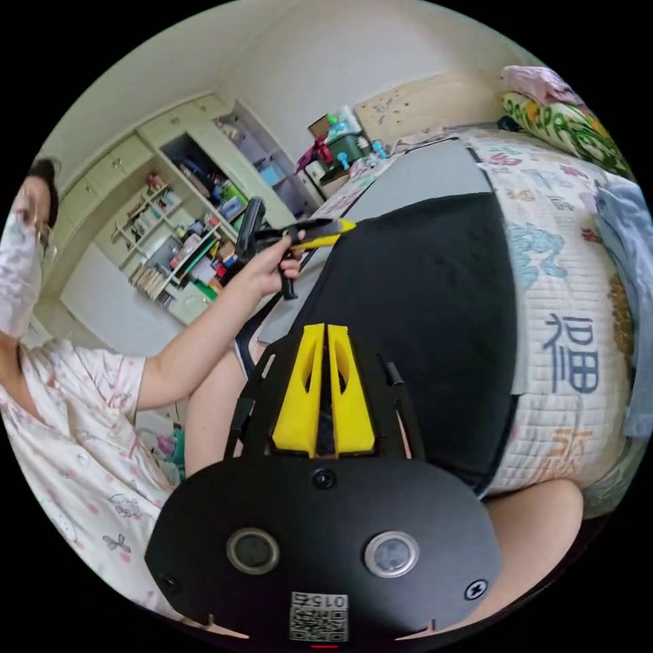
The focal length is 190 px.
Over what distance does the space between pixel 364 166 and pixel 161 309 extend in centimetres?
388.1

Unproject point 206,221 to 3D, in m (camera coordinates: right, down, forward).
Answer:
(-1.980, -1.879, 2.563)

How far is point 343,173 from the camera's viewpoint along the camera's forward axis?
2.063m

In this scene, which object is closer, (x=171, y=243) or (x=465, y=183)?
(x=465, y=183)

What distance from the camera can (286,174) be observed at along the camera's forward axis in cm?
308.6

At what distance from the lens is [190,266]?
257.0 centimetres

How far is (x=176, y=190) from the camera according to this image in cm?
229.2

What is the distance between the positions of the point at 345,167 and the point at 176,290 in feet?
10.158

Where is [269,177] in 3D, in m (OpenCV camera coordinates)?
(-1.086, -3.055, 2.977)

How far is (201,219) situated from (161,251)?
92.6 centimetres

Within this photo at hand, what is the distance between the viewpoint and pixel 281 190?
335.5 centimetres

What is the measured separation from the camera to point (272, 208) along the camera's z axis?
10.078 ft

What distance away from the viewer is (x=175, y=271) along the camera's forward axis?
2.344 m

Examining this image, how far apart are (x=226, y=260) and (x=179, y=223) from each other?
1374 millimetres

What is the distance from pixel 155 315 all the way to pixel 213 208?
85.53 inches

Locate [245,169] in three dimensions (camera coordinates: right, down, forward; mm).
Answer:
(-1403, -2939, 2534)

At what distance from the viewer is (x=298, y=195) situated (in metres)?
3.592

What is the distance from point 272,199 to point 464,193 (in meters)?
3.702

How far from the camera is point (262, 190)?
2.849 metres
